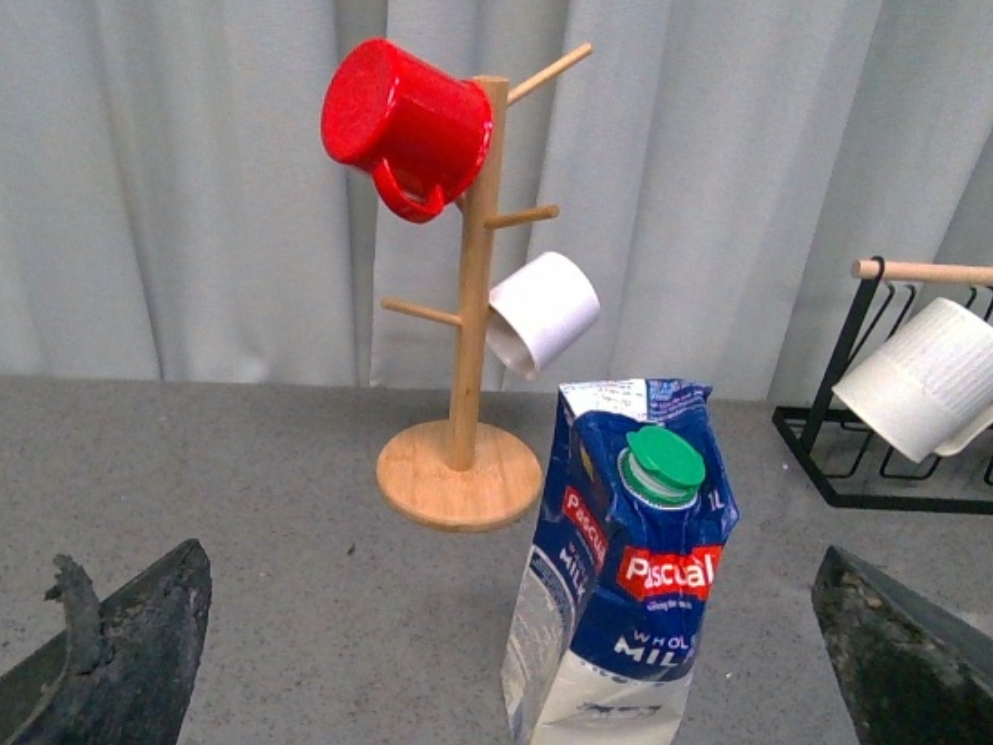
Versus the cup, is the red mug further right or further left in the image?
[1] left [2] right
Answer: [1]
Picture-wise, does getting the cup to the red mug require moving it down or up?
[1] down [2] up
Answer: [2]
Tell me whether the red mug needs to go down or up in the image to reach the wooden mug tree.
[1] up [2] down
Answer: [2]
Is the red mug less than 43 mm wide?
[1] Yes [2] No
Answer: [2]
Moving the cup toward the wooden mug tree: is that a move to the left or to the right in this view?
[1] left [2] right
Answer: [1]
